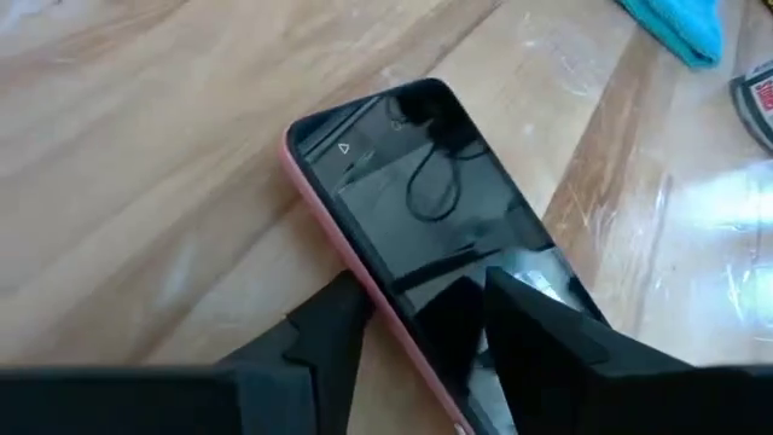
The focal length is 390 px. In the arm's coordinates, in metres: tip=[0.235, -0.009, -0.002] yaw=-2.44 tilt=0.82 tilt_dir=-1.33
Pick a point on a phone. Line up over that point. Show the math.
Phone: pixel (422, 218)
Spot straight below the gripper: (425, 289)
Gap right in the image ≈ -0.008 m
Gap up in the image ≈ 0.015 m
Image right, in the arm's axes = (cos(yaw), sin(yaw)) = (cos(-2.44), sin(-2.44)) = (-0.764, -0.645)
Image up, in the arm's axes = (-sin(yaw), cos(yaw)) = (0.645, -0.764)
Move = gap right × image right + gap up × image up = -0.008 × (-0.764, -0.645) + 0.015 × (0.645, -0.764) = (0.016, -0.006) m
New position = tip + move = (0.235, -0.009) + (0.016, -0.006) = (0.251, -0.015) m
Length of the move = √(0.016² + (-0.006)²) = 0.017 m
Already lined up (within 0.02 m)? 0.017 < 0.02, so yes
